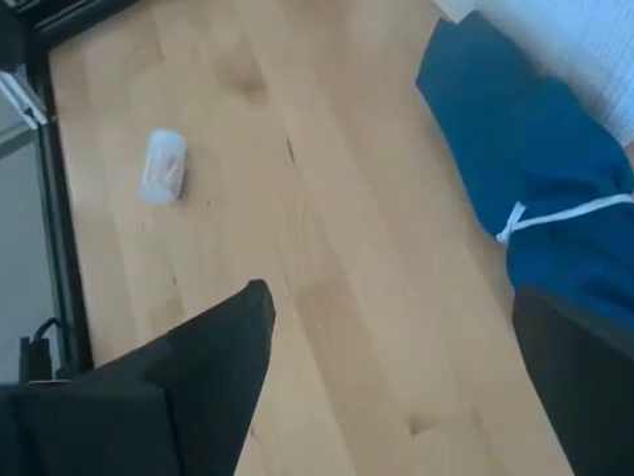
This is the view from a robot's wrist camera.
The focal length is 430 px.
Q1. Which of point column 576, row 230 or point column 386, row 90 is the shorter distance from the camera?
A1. point column 576, row 230

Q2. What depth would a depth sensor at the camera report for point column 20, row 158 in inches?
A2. 19.8

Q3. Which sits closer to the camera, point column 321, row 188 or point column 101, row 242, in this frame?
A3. point column 321, row 188

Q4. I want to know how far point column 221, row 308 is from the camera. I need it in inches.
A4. 3.5

